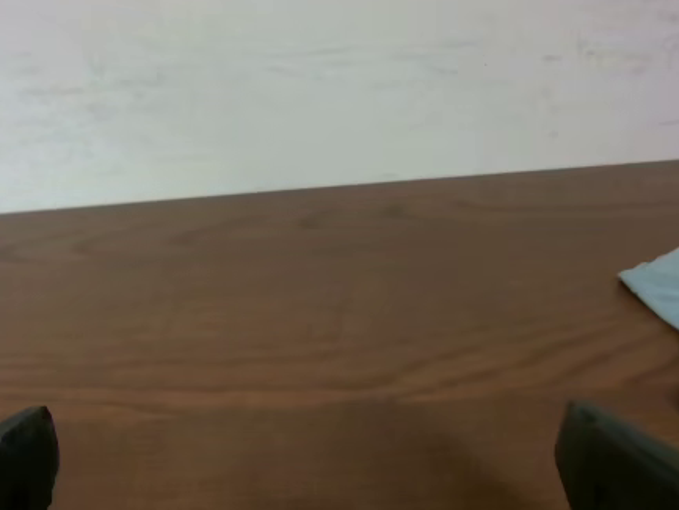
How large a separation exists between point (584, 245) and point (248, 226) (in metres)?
0.319

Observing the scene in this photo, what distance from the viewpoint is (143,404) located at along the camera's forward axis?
321mm

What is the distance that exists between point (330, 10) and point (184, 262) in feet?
0.934

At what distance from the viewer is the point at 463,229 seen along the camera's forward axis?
1.648ft

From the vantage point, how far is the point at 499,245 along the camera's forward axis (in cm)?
47.3

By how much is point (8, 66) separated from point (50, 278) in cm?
23.6

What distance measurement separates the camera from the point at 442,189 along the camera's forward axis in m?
0.582

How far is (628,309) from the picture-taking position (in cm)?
38.9

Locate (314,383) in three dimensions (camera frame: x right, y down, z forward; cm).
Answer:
(-1.7, 8.5, 33.4)

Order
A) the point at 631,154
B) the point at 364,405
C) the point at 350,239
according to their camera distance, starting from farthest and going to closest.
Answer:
the point at 631,154, the point at 350,239, the point at 364,405

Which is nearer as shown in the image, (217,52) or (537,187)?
(217,52)

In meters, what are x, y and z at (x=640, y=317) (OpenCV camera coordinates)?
(0.216, 0.045, 0.380)

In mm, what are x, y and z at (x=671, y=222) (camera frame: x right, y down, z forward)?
(311, -31, 497)

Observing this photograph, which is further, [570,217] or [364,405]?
[570,217]

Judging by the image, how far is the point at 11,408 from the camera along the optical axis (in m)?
0.319

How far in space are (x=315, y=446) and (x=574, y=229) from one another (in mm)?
337

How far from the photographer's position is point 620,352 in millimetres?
351

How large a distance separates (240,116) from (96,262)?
21.4 cm

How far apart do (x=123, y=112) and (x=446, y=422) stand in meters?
0.454

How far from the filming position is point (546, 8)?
1.698 ft

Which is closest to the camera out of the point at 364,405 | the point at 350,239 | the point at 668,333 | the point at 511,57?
the point at 364,405

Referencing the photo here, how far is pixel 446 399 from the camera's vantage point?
32.0 centimetres
